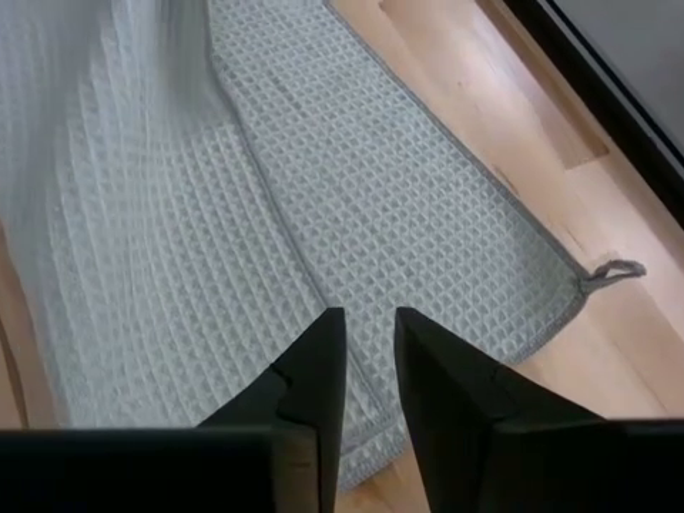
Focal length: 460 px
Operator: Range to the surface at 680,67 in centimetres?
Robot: 35.1 cm
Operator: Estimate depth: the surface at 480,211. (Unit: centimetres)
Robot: 26.4 cm
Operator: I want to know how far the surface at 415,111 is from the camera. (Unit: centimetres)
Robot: 28.4 cm
